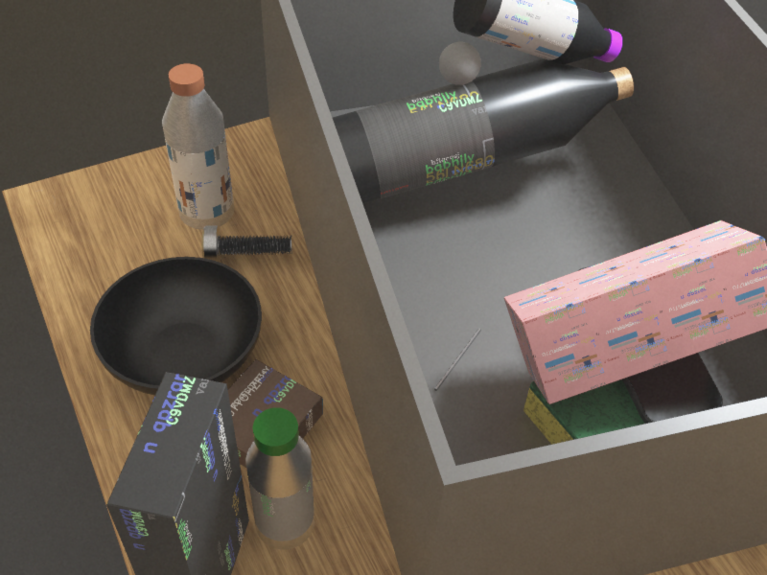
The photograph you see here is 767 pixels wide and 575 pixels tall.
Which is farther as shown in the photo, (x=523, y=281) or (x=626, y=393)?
(x=523, y=281)

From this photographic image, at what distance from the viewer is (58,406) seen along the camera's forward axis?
6.135 feet

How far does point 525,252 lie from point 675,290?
0.233m

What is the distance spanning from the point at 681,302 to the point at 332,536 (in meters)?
0.322

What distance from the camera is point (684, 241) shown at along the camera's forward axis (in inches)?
29.18

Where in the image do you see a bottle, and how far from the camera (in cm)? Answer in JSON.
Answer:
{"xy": [473, 125], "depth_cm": 85.5}

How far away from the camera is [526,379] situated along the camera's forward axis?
2.651 feet

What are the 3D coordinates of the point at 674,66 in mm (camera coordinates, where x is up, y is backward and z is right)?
(222, -920, 293)

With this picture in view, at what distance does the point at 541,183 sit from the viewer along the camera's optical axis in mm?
974

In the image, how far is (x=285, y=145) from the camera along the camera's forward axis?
0.935m

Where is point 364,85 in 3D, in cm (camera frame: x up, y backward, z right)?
(22.6, -102.5, -2.1)

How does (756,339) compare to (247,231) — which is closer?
(756,339)

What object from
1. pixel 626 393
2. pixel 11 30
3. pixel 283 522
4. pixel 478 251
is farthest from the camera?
pixel 11 30

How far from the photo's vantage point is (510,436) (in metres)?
0.769

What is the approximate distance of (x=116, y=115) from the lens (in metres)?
2.476

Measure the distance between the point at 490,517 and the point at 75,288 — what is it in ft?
1.621

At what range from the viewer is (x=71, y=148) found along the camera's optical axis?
238.4 cm

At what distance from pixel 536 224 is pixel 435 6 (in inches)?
10.15
